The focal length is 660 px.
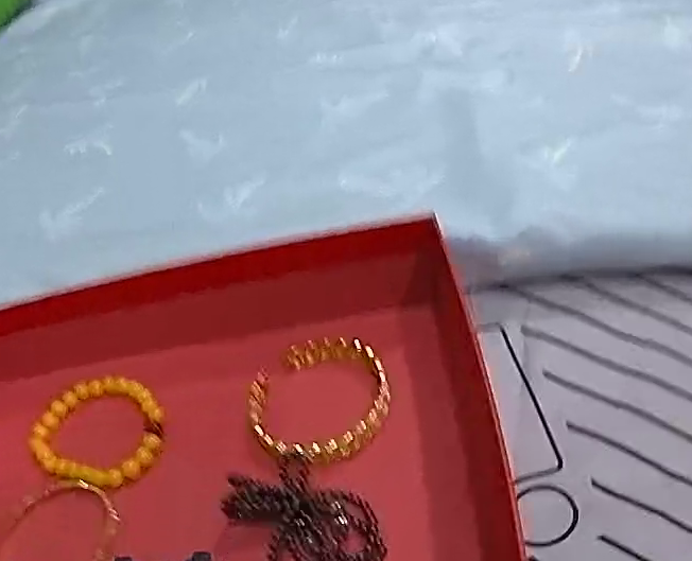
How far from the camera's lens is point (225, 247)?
0.303 metres

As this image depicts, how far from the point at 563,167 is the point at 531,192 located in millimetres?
29

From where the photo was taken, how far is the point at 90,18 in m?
0.694

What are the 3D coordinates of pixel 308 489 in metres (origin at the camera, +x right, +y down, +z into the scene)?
(-0.012, 0.074, 0.227)

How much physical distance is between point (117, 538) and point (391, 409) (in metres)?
0.119

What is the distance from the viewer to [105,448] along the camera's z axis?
0.263 metres

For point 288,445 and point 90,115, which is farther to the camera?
point 90,115

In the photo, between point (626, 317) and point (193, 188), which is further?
point (193, 188)

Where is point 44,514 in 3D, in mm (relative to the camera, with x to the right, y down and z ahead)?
(-124, 96, 240)

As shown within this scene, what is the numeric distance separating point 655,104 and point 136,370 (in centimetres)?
32.4

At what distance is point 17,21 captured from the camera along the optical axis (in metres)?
0.796

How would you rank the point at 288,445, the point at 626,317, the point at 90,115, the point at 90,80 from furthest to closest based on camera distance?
the point at 90,80 → the point at 90,115 → the point at 626,317 → the point at 288,445

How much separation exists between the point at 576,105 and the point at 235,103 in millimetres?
211

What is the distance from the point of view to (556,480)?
0.724 feet

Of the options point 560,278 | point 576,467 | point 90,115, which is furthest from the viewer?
point 90,115

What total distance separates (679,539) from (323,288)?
6.94 inches

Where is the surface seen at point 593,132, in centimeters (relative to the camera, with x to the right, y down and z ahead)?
(13.4, -8.2, 32.8)

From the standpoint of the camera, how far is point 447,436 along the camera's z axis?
24.2 cm

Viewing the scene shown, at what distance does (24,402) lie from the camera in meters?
0.292

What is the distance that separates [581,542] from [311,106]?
0.285 metres

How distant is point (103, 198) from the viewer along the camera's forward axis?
0.359 m

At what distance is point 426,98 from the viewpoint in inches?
14.81

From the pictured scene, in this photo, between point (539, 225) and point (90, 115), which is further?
point (90, 115)
